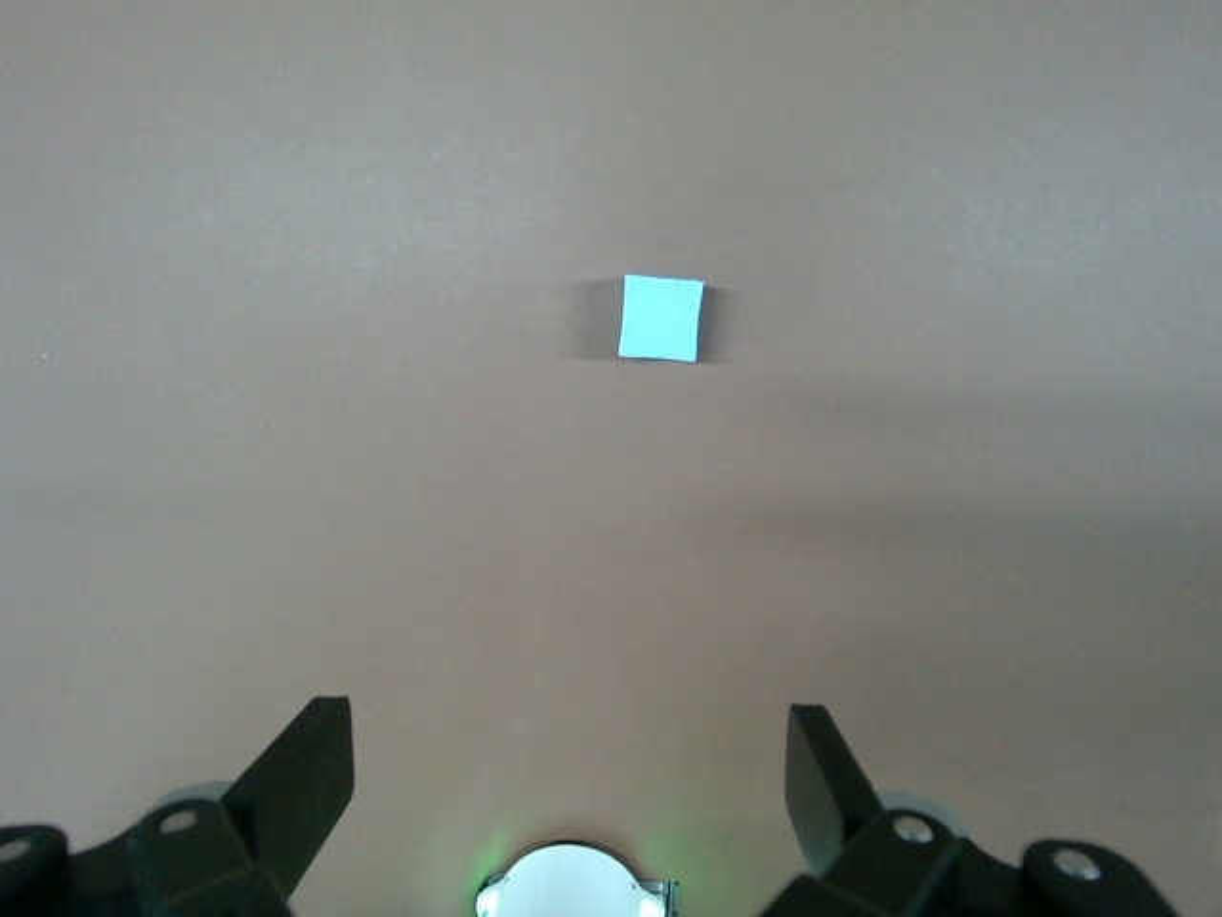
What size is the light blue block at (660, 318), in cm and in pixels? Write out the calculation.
Actual size ≈ 5.7 cm
Edges: (657, 357), (664, 279)
Size in the image = √((664 − 657)² + (357 − 279)²) = 78 px
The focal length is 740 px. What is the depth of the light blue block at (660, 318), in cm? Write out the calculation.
Depth = focal length × actual size ÷ size in the image = 740 × 5.7 ÷ 78 = 54.1 cm
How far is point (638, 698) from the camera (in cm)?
68.4
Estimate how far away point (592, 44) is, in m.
0.568
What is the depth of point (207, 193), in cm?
60.2
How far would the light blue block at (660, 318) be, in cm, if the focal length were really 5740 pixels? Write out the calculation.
Depth = focal length × actual size ÷ size in the image = 5740 × 5.7 ÷ 78 = 419.5 cm
